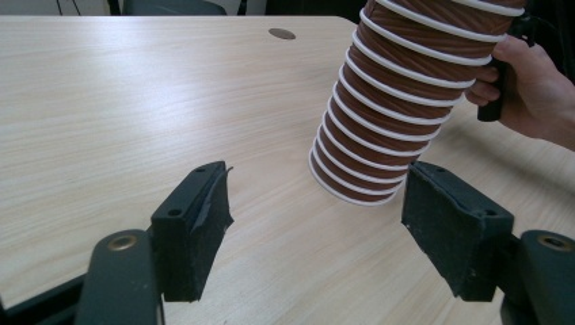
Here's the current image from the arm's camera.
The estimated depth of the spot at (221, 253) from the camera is 18.7 cm.
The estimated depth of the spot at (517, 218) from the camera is 28.4 cm.
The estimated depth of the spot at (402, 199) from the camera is 26.6 cm.
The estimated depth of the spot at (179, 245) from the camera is 6.8 cm.
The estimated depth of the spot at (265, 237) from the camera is 20.4 cm.
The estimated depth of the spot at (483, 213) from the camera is 6.9 cm.
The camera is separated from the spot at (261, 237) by 20.3 cm.
